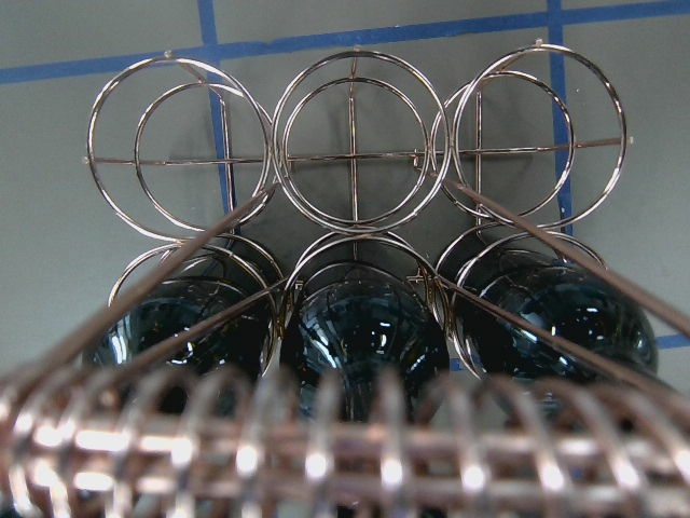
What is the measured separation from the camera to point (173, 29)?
13.04 inches

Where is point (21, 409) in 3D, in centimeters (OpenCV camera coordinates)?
(-7.5, 3.5, 11.3)

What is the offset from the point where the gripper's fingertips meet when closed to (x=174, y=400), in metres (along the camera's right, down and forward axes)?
(-0.076, -0.007, 0.024)

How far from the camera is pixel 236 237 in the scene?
345 millimetres

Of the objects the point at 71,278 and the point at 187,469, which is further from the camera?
the point at 71,278

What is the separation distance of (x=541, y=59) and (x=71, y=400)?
1.111ft

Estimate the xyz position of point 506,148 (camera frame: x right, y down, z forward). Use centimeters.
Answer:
(10.7, -7.4, 34.5)

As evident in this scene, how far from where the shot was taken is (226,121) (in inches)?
13.40

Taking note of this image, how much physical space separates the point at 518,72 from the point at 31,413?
31.3cm

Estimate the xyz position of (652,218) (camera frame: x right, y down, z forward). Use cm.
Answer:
(21.5, -2.7, 35.5)

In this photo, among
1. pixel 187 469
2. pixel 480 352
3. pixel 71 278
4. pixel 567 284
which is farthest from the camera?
pixel 71 278

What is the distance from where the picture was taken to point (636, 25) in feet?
1.099

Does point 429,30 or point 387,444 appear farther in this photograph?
point 429,30

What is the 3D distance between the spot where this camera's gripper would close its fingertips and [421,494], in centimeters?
6.0

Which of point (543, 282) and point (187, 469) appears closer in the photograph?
point (187, 469)

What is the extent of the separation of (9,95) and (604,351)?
1.270 ft

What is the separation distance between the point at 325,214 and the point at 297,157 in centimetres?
4.4

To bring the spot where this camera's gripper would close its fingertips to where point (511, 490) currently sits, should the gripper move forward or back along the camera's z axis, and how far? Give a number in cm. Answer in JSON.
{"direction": "back", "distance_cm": 5.3}

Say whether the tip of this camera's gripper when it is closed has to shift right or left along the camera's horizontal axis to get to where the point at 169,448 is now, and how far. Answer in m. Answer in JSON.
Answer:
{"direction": "left", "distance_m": 0.049}

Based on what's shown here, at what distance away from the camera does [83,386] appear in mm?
129

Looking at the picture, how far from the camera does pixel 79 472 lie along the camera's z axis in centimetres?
10.5

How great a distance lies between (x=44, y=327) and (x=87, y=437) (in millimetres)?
301

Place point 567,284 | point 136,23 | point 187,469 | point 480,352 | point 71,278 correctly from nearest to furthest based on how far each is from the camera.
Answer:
point 187,469, point 567,284, point 480,352, point 136,23, point 71,278

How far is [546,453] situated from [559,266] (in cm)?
13.6

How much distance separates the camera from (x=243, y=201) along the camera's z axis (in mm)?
348

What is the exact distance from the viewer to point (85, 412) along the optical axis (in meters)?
0.113

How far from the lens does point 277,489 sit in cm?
10.1
